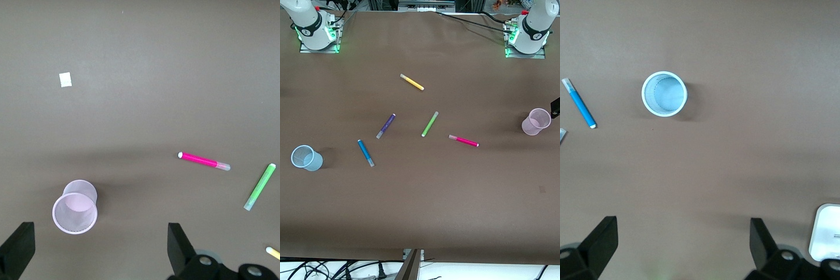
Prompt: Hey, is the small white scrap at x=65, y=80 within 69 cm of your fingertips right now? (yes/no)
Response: yes

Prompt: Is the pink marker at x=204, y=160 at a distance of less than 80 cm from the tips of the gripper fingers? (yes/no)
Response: yes

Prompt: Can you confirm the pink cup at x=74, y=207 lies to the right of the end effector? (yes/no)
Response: no

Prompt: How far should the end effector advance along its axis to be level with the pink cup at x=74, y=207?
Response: 36.5 cm or so.

